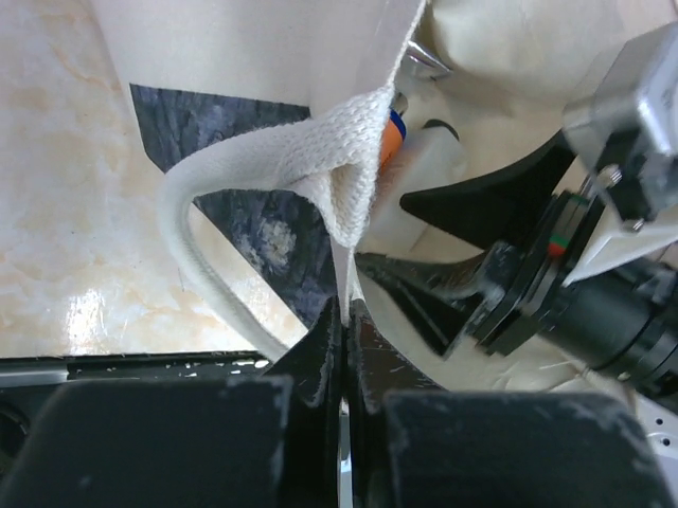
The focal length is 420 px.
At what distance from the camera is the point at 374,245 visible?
0.333 metres

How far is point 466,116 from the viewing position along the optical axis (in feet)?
1.170

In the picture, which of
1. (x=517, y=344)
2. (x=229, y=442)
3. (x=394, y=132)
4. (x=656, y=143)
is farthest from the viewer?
(x=394, y=132)

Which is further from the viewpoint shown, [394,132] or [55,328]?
[394,132]

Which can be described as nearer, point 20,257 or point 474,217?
point 474,217

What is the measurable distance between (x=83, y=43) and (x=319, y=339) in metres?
0.281

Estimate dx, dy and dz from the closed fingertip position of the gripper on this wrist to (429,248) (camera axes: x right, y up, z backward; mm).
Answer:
(69, 25, -189)

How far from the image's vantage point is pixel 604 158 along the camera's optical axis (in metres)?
0.118

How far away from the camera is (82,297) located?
288 millimetres

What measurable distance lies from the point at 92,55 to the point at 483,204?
26.9 cm

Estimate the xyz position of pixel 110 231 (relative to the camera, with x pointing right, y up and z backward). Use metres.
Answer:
(-0.166, 0.017, -0.292)

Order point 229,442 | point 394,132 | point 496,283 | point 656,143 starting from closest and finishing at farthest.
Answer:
point 229,442, point 656,143, point 496,283, point 394,132

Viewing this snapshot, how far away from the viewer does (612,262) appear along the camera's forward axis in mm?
146

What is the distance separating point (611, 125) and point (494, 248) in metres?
0.064

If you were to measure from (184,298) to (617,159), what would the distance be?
0.300m

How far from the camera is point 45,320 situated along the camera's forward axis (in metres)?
0.278

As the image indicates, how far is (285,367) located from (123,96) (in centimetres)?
27.6

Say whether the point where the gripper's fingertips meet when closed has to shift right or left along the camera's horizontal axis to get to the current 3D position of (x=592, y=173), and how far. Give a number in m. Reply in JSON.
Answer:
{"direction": "right", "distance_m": 0.073}

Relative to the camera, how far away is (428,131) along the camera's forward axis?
1.139 ft

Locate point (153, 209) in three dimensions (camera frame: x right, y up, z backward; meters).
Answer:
(-0.141, 0.034, -0.304)

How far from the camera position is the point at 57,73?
0.263 metres

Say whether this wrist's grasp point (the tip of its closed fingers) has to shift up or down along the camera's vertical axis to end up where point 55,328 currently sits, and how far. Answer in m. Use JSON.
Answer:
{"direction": "down", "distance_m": 0.032}

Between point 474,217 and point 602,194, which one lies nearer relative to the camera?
point 602,194

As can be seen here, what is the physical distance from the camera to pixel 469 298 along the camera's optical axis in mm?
189

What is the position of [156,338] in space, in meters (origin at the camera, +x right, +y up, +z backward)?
(-0.146, -0.065, -0.319)

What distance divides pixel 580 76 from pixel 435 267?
0.195 m

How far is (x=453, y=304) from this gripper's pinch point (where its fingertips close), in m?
0.070
